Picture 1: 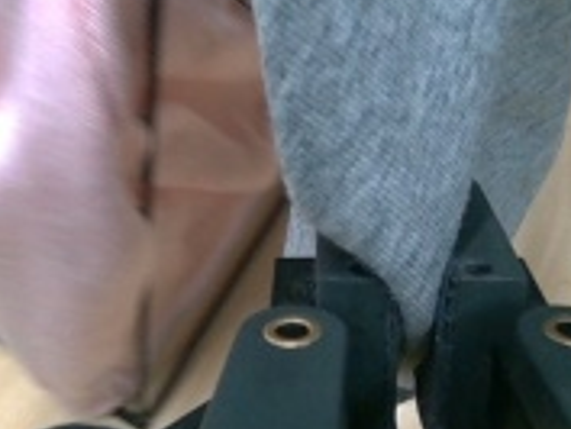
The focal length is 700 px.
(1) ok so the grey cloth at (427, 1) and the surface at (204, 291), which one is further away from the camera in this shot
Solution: Farther: the surface at (204, 291)
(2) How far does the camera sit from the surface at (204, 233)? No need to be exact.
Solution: Looks like 11 inches.
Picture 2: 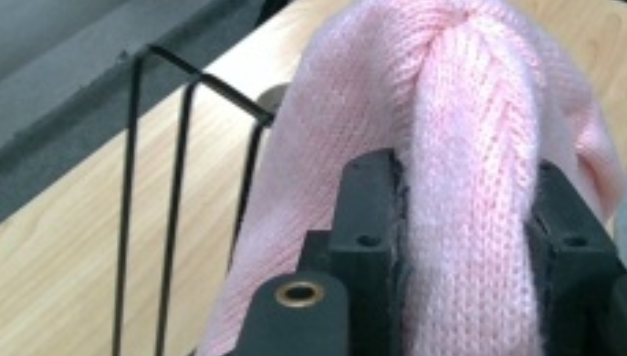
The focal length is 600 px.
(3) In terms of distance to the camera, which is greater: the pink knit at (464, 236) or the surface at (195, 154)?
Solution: My answer is the surface at (195, 154).
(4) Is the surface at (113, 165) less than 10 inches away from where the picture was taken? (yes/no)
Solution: no
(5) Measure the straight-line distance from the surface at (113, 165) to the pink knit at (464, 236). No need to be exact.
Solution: Roughly 15 inches.
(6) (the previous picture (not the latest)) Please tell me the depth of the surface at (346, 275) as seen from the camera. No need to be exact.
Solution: About 3 inches.
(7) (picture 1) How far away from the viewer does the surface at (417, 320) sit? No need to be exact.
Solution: About 3 inches from the camera.
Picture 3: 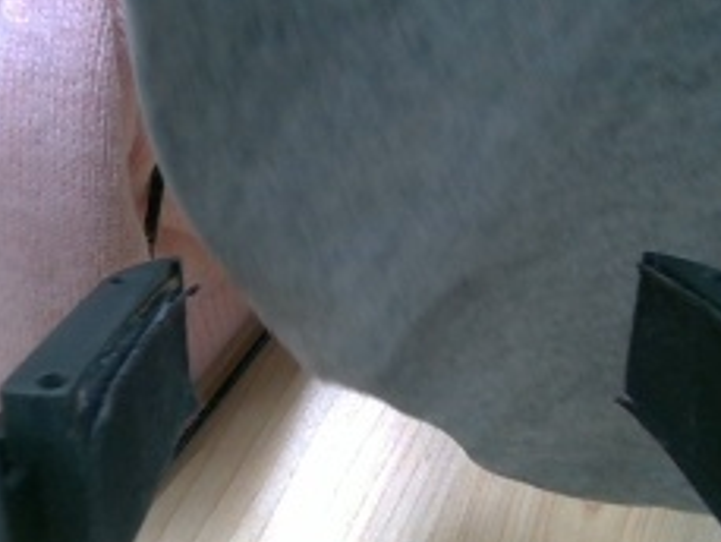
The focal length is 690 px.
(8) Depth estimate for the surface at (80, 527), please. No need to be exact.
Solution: 3 inches or so.
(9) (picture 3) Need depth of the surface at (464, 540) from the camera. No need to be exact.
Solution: The surface at (464, 540) sits about 9 inches away.
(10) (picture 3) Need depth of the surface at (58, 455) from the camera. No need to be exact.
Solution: Looks like 3 inches.
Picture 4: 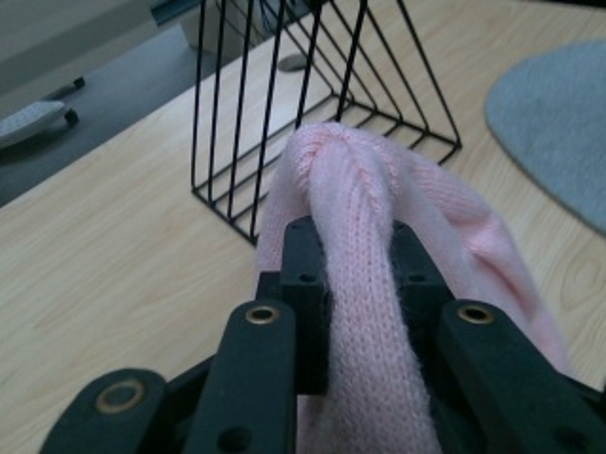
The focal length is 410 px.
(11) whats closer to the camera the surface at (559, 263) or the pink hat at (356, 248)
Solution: The closer one is the pink hat at (356, 248).
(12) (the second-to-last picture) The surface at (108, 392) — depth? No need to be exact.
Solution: 3 inches from the camera.
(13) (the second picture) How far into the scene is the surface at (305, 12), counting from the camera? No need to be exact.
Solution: Approximately 20 inches.
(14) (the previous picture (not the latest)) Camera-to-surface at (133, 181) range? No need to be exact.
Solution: Looks like 5 inches.
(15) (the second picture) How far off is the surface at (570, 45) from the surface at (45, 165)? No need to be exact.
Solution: Straight line: 44 inches.
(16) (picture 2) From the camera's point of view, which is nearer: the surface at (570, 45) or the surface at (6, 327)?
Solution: Should be the surface at (6, 327).
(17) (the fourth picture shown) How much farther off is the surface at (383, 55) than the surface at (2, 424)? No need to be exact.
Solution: About 9 inches further away.
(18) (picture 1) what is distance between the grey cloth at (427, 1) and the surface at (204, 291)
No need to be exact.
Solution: It's about 10 inches.
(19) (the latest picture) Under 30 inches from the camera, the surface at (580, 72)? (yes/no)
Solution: yes
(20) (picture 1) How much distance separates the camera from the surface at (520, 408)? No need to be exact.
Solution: Roughly 3 inches from the viewpoint.
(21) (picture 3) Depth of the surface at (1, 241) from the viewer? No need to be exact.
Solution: I'd estimate 5 inches.
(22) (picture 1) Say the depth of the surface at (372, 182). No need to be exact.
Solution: It's 3 inches away.
